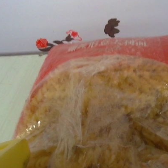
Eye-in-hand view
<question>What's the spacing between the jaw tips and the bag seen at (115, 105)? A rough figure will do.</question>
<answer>0.03 m</answer>
